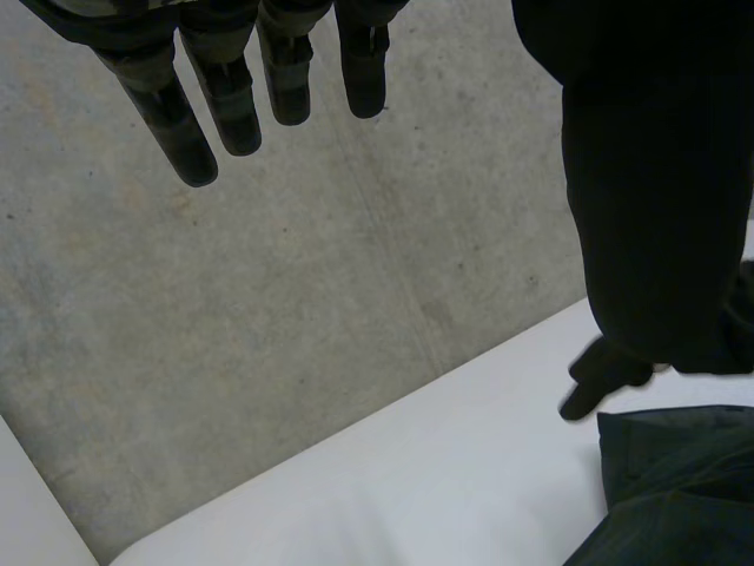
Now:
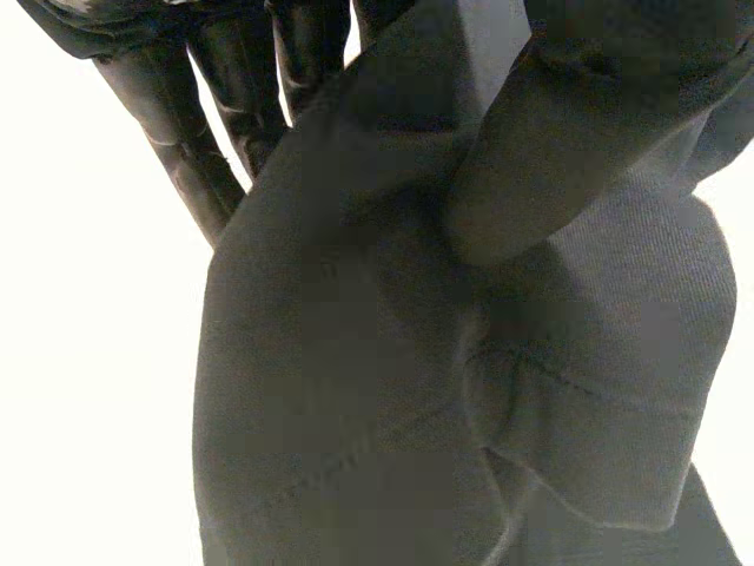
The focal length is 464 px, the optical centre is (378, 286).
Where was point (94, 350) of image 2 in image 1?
[238, 517]
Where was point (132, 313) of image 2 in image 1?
[274, 473]
